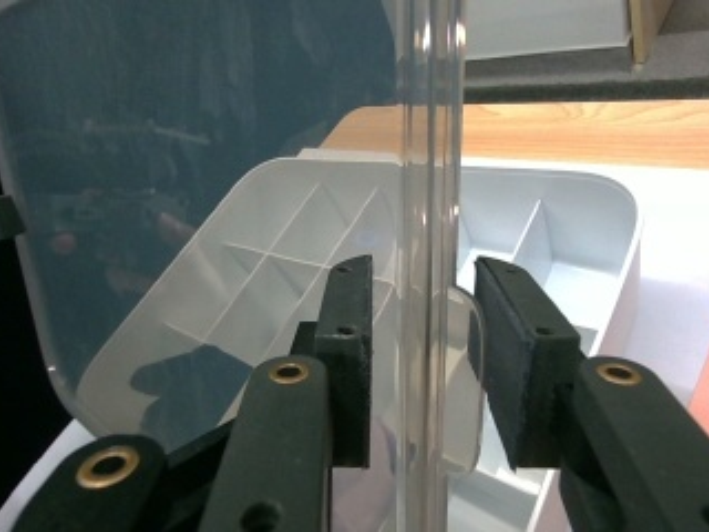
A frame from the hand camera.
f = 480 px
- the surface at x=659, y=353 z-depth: 243 millimetres.
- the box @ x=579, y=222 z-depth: 263 millimetres.
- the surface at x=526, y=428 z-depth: 77 millimetres.
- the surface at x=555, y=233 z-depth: 281 millimetres.
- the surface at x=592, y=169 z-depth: 359 millimetres.
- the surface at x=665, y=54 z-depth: 1213 millimetres.
